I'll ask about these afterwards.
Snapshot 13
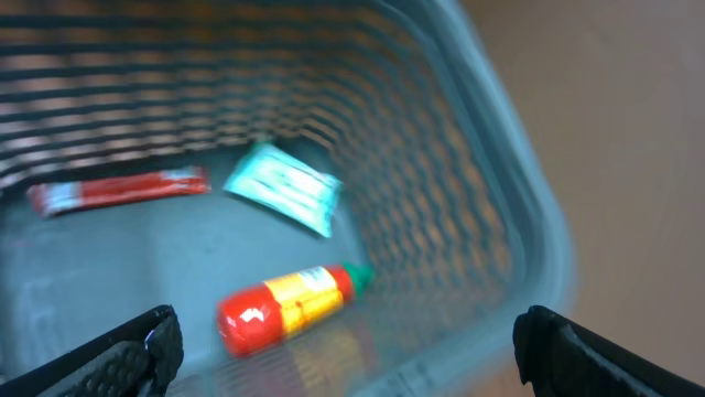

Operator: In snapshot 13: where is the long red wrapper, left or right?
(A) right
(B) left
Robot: B
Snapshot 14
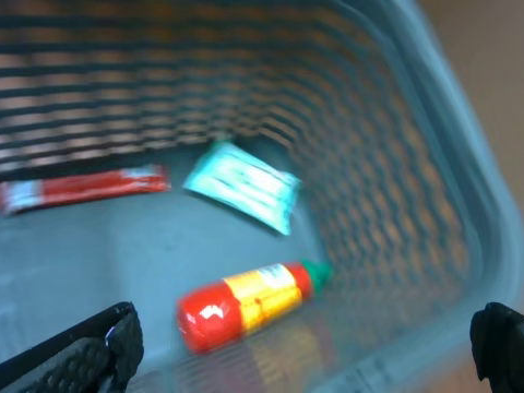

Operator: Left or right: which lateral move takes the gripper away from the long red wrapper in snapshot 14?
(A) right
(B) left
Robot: A
